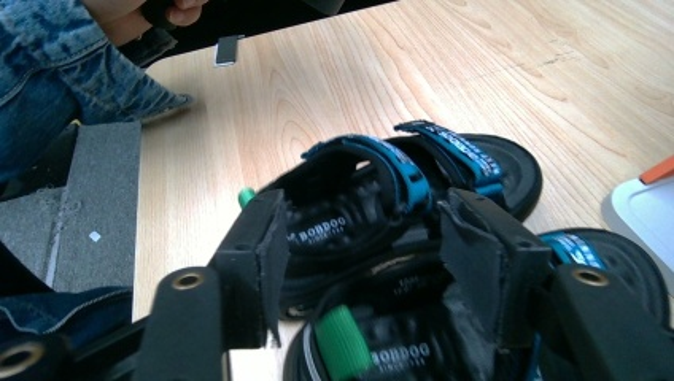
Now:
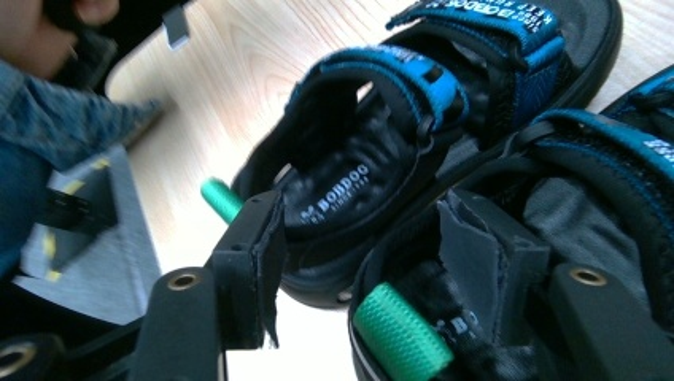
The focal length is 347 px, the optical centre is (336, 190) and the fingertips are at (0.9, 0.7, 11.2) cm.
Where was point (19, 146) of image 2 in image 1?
[68, 88]
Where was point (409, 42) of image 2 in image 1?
[406, 146]
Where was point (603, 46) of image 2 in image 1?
[526, 200]
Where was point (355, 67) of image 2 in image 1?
[368, 151]
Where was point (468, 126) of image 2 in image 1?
[426, 218]
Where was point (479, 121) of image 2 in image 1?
[434, 218]
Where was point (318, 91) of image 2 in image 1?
[334, 155]
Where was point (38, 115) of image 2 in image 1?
[100, 72]
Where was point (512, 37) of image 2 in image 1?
[471, 172]
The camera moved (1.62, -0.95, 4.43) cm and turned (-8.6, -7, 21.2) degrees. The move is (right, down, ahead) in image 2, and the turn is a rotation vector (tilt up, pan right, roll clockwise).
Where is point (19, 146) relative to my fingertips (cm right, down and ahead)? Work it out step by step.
Same point in image 1: (68, 88)
Lens distortion: small
Corrected for the turn = (68, 88) rotated by (8.6, 7, -21.2) degrees = (96, 135)
Disparity in x = 96 - 19 = 77 px
Pixels from centre = 96 - 336 = -240 px
Depth = (focal length × move right - pixels from centre × move ahead) / disparity = (347 × 1.62 - (-240) × 4.43) / 77 = (562.14 - (-1063.2)) / 77 = 1625.34 / 77 = 21.1 cm
Right of the camera ≈ -19.5 cm
Down from the camera ≈ -2.7 cm
From the fingertips = (right, down, depth) - fingertips = (-19.5, -2.7, 21.1) - (0.9, 0.7, 11.2) = (-20.4, -3.4, 9.9) cm
If I closed now, would that point be between the fingertips? no
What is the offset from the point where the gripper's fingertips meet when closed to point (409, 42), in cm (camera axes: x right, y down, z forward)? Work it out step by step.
Same point in image 1: (406, 146)
Lens distortion: small, but the parallax is too slight for a reliable depth
Estimated depth ≈ 15.1 cm
Right of the camera = (x - centre x) × depth / focal length = (409 - 336) × 15.1 / 347 = 3.2 cm
Down from the camera = (y - centre y) × depth / focal length = (42 - 190) × 15.1 / 347 = -6.4 cm
From the fingertips = (right, down, depth) - fingertips = (3.2, -6.4, 15.1) - (0.9, 0.7, 11.2) = (2.3, -7.1, 3.9) cm
If I closed now, would that point be between the fingertips? no
